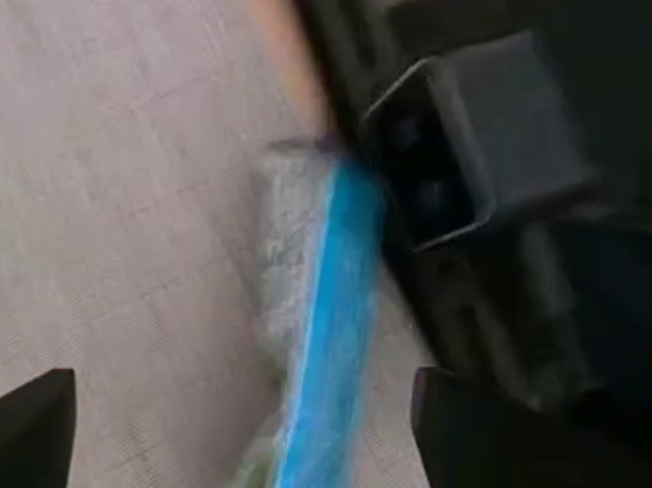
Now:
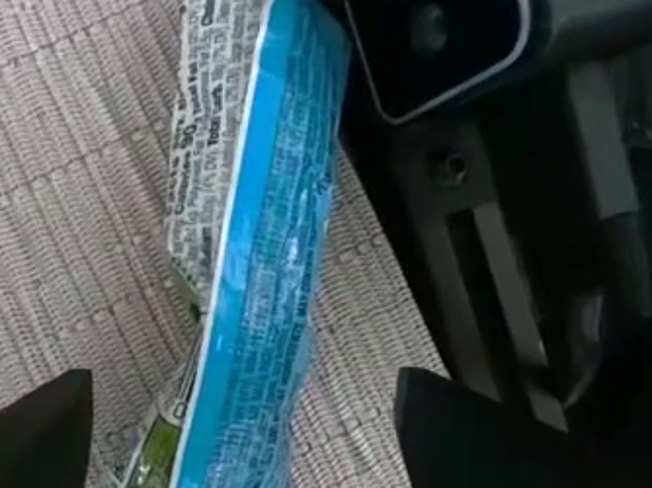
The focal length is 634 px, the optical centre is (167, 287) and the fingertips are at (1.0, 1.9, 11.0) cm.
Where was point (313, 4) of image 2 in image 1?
[359, 175]
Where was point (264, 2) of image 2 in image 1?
[328, 174]
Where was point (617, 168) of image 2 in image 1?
[558, 284]
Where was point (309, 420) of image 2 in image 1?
[364, 455]
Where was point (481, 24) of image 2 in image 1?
[459, 197]
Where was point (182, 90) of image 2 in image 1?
[275, 228]
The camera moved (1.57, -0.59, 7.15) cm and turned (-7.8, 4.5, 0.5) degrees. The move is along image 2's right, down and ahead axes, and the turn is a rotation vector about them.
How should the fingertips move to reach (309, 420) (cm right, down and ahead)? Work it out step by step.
Same point in image 1: (364, 455)
Lens distortion: small
With the camera's turn undone = (364, 455) rotated by (7.8, -4.5, -0.5) degrees = (307, 361)
Parallax in y = 361 - 420 = -59 px
Pixels from centre = 361 - 287 = 74 px
Depth = (focal length * move down - pixels from centre * move ahead) / parallax = (634 * (-0.59) - 74 * 7.15) / (-59) = (-374.06 - 529.1) / (-59) = -903.16 / (-59) = 15.3 cm
Right of the camera = (x - centre x) * depth / focal length = (309 - 167) * 15.3 / 634 = 3.4 cm
Down from the camera = (y - centre y) * depth / focal length = (420 - 287) * 15.3 / 634 = 3.2 cm
From the fingertips = (right, down, depth) - fingertips = (3.4, 3.2, 15.3) - (1.0, 1.9, 11.0) = (2.4, 1.3, 4.3) cm
If I closed now, would that point be between the fingertips? no
